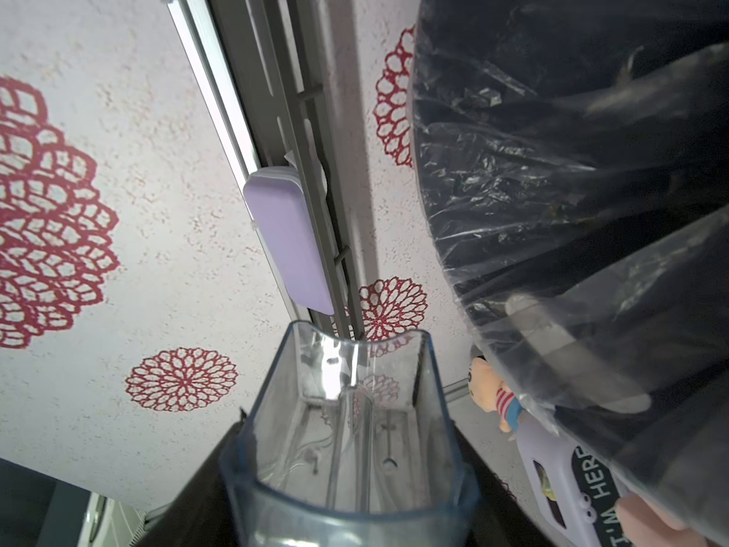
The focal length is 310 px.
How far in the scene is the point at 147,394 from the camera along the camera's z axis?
49.1cm

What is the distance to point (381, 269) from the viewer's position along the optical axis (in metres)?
0.53

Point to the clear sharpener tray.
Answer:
(350, 416)

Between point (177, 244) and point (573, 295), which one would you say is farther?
point (177, 244)

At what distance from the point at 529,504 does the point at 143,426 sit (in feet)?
2.75

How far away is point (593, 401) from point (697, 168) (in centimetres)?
12.6

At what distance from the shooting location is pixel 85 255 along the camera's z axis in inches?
12.88

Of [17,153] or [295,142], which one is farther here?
[17,153]

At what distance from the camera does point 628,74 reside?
0.583 ft

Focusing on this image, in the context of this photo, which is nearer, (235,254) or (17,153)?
(17,153)

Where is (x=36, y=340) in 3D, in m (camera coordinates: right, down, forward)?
(-0.422, 0.080, 0.363)

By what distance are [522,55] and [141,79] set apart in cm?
30.5

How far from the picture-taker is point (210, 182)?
334mm

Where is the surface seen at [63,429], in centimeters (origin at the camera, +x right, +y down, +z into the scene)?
(-49.3, 23.7, 46.8)

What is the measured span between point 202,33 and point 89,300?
1.066ft

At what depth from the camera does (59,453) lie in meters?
0.50

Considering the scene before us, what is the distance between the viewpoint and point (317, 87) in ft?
0.73

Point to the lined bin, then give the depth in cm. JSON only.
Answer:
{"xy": [596, 189], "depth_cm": 18.5}

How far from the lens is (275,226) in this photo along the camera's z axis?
28.7 cm
